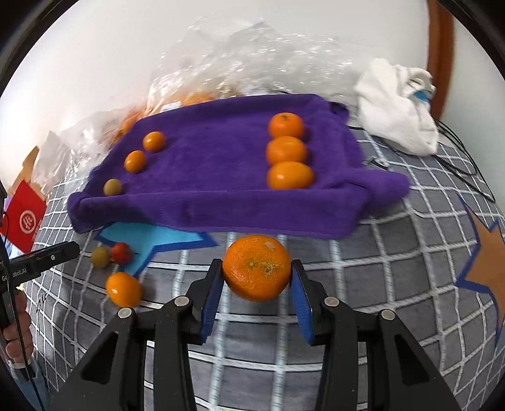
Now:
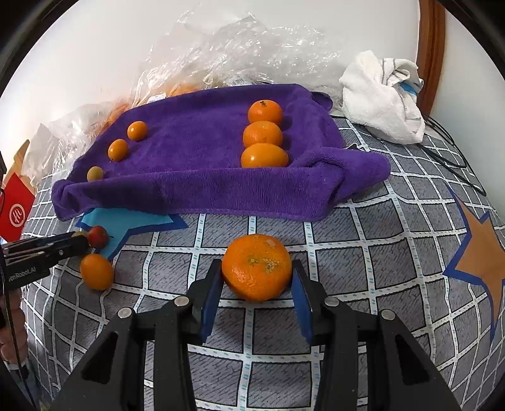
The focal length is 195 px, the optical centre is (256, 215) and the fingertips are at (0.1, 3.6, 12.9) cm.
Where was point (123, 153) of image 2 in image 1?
[141, 165]
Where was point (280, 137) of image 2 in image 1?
[304, 153]
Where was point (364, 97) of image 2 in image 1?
[381, 110]
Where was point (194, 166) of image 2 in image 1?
[219, 182]
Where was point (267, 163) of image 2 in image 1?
[295, 182]
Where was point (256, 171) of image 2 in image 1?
[287, 192]
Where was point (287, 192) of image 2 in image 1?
[317, 213]
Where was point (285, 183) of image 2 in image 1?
[315, 205]
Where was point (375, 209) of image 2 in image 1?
[395, 224]
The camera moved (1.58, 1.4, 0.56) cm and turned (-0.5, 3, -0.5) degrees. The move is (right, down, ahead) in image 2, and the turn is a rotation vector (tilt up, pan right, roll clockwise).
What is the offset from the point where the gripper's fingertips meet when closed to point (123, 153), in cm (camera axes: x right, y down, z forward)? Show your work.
Match in image 1: (141, 165)
Lens distortion: too large to triangulate
Depth ~ 22.1 cm
Right of the camera ~ -19.0 cm
Down from the camera ~ -8.9 cm
From the fingertips = (right, down, depth) - fingertips = (-19.0, -8.9, 22.1) - (0.1, 3.6, 12.9) = (-19.1, -12.5, 9.2) cm
Is that point where the fingertips would close? no
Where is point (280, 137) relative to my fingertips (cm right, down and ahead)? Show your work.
Match in image 1: (304, 153)
Lens distortion: too large to triangulate
Depth ~ 17.9 cm
Right of the camera ~ 2.3 cm
Down from the camera ~ -7.6 cm
From the fingertips = (right, down, depth) - fingertips = (2.3, -7.6, 17.9) - (0.1, 3.6, 12.9) = (2.2, -11.2, 5.0) cm
Is that point where the fingertips would close? no
